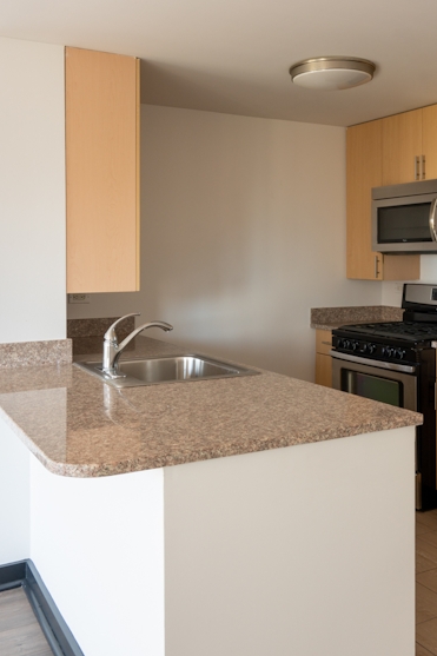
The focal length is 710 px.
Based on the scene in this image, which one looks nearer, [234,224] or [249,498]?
[249,498]

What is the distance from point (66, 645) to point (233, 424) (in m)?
1.11

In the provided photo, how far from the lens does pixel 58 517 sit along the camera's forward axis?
102 inches

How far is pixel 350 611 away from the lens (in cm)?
191

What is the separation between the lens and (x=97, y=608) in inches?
84.8

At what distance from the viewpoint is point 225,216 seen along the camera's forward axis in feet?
14.0

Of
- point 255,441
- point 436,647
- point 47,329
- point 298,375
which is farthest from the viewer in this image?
point 298,375

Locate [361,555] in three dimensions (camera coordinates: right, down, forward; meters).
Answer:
(0.38, 0.60, 1.92)

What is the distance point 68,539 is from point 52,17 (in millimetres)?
1783

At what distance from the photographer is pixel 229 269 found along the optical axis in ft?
14.1

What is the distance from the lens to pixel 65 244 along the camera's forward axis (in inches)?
114

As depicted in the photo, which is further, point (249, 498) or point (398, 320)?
point (398, 320)

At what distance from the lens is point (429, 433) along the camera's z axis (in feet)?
12.1

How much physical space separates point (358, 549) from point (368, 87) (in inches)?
94.6

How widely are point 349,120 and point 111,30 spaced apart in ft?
6.96

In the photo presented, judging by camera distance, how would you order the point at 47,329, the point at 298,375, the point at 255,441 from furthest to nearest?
the point at 298,375
the point at 47,329
the point at 255,441

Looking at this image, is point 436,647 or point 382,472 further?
point 436,647

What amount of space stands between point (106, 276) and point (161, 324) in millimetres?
543

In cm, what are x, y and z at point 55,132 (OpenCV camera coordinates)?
(-64, -78, 282)

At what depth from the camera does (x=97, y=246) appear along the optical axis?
295cm

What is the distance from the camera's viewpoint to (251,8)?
238 cm

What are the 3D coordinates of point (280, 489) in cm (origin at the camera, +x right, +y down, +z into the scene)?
(16, 39, 179)

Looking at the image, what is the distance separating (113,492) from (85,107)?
162 centimetres
